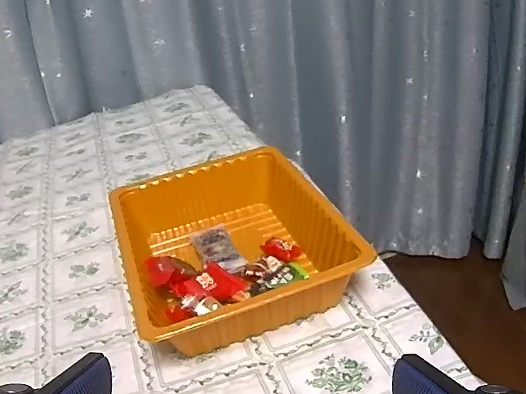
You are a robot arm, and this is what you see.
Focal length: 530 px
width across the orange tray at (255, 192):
214 millimeters.
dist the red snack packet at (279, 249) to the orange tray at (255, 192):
127 millimeters.
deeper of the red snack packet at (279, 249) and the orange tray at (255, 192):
The orange tray.
